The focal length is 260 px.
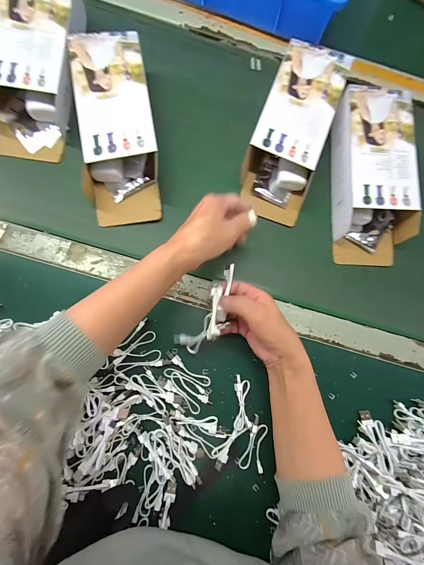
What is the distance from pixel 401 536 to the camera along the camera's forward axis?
0.911 ft

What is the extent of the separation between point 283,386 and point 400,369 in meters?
0.21

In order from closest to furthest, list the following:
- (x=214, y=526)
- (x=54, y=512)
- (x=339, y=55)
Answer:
(x=54, y=512) < (x=214, y=526) < (x=339, y=55)

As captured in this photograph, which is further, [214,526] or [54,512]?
[214,526]

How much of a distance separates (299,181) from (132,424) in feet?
1.38

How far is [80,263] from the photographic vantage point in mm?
382

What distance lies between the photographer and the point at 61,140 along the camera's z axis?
42.1 cm

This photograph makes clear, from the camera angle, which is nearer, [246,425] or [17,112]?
[246,425]

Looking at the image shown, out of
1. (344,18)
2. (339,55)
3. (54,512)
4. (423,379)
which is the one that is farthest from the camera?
(344,18)

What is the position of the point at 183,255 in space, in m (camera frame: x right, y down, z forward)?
(-0.029, -0.024, 0.276)

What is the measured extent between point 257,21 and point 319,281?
0.47 m

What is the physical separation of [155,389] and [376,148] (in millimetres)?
463

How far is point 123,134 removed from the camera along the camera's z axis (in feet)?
1.23

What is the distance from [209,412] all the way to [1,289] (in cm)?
33.3

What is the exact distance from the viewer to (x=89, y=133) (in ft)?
1.23

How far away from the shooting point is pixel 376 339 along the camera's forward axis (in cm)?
37.9

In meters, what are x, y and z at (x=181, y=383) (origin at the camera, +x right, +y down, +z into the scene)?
(-0.042, 0.142, 0.340)

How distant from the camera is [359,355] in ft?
1.21

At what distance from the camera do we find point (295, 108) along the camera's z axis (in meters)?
0.41

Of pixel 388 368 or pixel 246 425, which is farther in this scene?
pixel 388 368

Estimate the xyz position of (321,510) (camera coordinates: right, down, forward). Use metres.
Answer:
(0.120, 0.252, 0.252)

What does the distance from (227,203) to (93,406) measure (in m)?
0.30

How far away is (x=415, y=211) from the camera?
386 millimetres
